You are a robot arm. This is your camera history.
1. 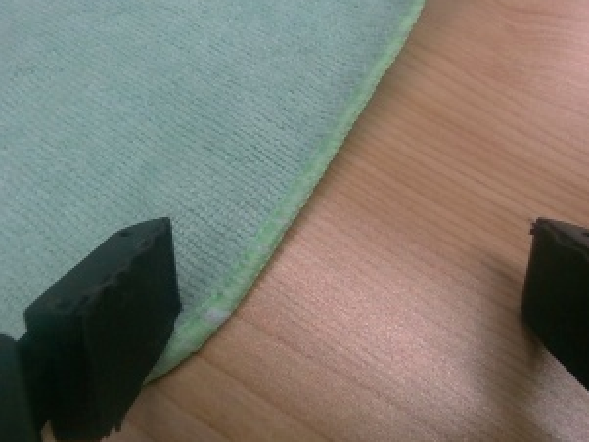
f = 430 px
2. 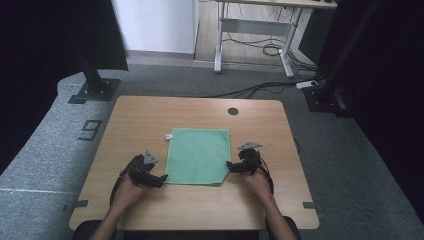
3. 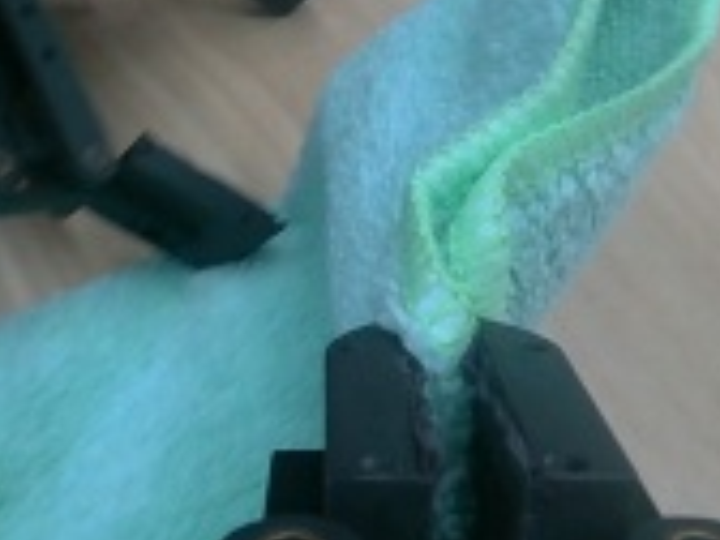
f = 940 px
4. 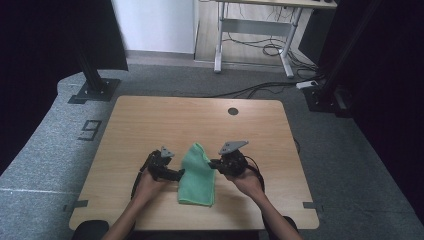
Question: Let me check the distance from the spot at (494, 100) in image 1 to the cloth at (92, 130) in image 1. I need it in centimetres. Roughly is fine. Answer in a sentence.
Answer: The distance is about 11 cm.

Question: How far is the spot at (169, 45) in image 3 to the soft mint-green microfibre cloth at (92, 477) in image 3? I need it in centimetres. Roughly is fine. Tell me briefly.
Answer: Around 14 cm, point to point.

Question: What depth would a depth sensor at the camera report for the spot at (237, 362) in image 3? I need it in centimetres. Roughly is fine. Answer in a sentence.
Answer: The camera is 21 cm from the spot at (237, 362) in image 3.

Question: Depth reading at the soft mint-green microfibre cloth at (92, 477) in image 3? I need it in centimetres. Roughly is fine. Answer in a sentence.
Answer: The camera is 19 cm from the soft mint-green microfibre cloth at (92, 477) in image 3.

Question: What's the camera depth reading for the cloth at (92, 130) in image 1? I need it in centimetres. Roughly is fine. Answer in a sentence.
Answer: It's roughly 11 cm from the lens.

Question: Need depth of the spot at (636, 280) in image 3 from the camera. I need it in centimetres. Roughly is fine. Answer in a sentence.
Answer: The camera is 22 cm from the spot at (636, 280) in image 3.

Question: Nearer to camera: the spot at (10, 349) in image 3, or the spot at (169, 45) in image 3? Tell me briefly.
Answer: The spot at (10, 349) in image 3, I think.

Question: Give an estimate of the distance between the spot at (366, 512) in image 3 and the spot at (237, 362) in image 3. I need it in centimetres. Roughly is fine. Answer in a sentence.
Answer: It comes to 14 cm.

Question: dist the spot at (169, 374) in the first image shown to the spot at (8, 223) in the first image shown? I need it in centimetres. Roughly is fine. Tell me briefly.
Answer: About 5 cm, straight-line.

